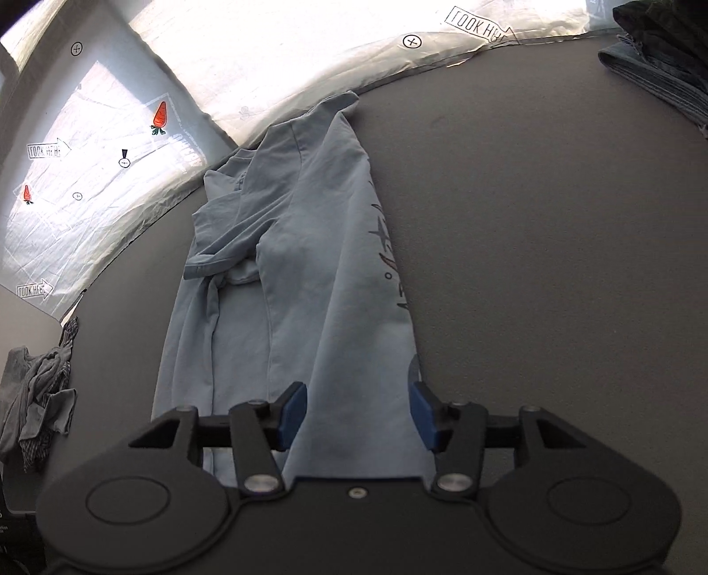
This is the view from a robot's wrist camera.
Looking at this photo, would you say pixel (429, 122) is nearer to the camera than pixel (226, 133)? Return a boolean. true
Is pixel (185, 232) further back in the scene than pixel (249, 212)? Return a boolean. true
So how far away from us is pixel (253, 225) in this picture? 12.2 inches
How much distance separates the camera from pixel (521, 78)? 12.2 inches
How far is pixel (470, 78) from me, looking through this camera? 13.8 inches
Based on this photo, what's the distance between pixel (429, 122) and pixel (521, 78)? 6.0 inches
